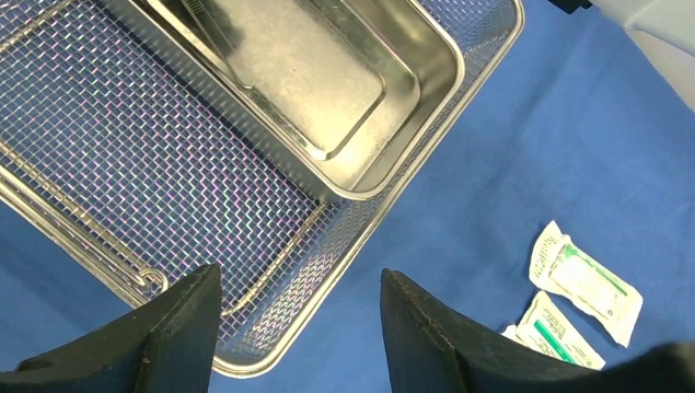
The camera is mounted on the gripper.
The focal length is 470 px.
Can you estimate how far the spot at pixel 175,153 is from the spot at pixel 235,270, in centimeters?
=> 8.5 cm
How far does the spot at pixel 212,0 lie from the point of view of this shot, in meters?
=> 0.329 m
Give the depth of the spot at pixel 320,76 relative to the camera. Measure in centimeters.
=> 35.5 cm
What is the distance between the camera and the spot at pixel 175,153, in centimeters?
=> 29.7 cm
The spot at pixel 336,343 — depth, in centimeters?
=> 31.9 cm
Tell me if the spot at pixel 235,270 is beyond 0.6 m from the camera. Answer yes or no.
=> no
